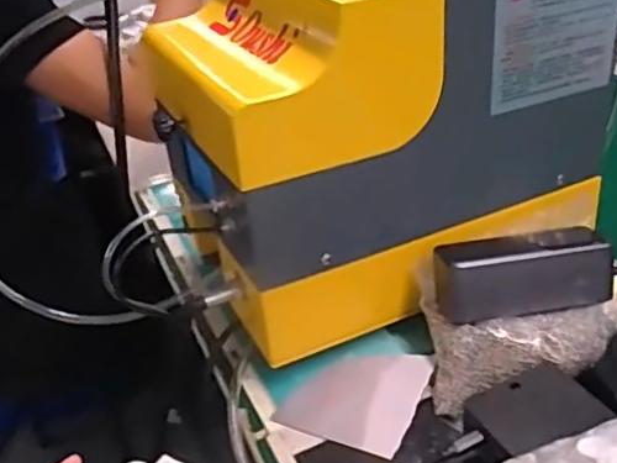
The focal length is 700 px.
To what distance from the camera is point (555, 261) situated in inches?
19.90

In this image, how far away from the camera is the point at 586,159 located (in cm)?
60.1

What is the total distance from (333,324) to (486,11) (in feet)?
0.86

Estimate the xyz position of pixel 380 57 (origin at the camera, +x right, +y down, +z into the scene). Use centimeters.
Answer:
(4.9, -11.4, 46.1)

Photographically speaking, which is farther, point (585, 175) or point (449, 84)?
point (585, 175)

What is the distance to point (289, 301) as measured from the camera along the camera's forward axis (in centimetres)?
52.7

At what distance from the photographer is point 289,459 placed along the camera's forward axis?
49.5 centimetres

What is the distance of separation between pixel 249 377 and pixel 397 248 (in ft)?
0.52

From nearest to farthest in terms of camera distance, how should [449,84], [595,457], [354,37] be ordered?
1. [595,457]
2. [354,37]
3. [449,84]

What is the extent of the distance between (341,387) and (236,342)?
0.354 feet

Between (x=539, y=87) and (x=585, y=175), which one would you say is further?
(x=585, y=175)

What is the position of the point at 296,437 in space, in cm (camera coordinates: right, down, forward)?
(-0.7, 15.2, 51.3)

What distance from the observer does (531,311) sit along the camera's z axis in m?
0.51

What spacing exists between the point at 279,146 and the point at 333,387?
0.20 metres

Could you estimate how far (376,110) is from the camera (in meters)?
0.48

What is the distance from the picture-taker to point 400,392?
0.53 meters

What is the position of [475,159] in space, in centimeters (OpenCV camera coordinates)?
(13.3, -5.6, 54.4)

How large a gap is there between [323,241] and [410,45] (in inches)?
5.97

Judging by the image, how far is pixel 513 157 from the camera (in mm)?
560

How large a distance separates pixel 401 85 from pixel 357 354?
0.23m

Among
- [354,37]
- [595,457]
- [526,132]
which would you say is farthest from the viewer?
[526,132]

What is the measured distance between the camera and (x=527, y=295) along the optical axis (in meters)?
0.51

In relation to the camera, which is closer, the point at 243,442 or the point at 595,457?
the point at 595,457
